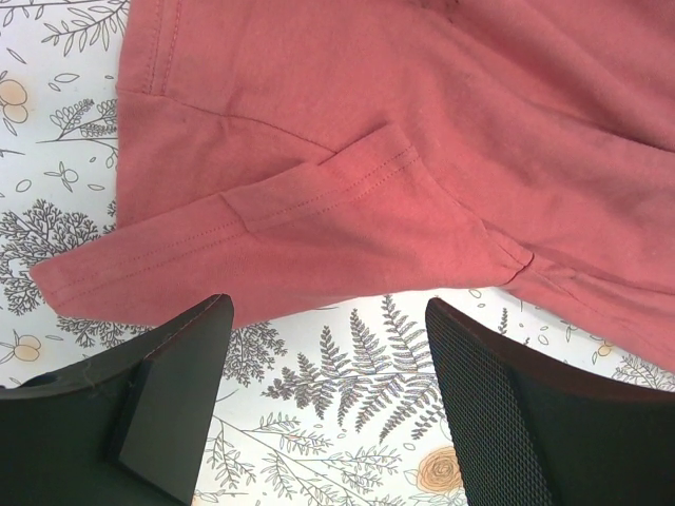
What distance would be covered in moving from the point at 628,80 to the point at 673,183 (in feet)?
0.187

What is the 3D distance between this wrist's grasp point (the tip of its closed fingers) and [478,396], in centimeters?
6.6

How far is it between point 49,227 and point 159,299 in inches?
2.26

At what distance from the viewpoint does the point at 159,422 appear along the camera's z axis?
3.58 inches

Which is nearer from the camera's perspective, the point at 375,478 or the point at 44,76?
the point at 44,76

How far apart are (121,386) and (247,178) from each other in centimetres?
12.6

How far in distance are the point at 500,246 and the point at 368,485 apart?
17.3 cm

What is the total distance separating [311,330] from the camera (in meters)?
0.220

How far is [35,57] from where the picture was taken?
0.525 ft

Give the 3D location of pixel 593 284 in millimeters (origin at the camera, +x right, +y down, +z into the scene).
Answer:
(151, 16, 234)

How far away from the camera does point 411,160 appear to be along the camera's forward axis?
0.194m

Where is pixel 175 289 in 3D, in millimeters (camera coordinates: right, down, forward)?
(-74, 16, 198)

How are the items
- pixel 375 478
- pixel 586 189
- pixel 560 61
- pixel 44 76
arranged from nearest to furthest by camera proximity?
pixel 44 76
pixel 560 61
pixel 586 189
pixel 375 478

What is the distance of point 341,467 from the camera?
10.09 inches

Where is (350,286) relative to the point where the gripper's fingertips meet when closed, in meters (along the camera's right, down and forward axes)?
(0.012, -0.003, 0.062)

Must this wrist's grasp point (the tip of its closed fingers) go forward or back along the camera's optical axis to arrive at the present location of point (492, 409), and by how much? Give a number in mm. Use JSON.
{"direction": "back", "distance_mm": 61}

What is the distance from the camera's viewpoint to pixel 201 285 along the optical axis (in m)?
0.199

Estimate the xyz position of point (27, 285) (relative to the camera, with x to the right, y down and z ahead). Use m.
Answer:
(-0.139, 0.013, 0.189)

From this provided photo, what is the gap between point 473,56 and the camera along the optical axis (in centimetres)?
18.4

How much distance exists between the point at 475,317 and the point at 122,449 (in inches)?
7.84

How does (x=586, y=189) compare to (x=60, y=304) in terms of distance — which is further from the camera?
(x=586, y=189)

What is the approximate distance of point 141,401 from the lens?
8.2 centimetres

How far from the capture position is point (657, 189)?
212 millimetres

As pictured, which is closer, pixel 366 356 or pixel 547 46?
pixel 547 46

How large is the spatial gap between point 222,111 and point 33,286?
0.393 feet

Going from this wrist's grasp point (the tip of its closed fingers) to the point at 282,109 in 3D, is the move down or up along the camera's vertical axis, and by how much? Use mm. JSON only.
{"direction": "up", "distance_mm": 82}

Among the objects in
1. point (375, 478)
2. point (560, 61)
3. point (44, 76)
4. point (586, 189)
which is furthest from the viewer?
point (375, 478)
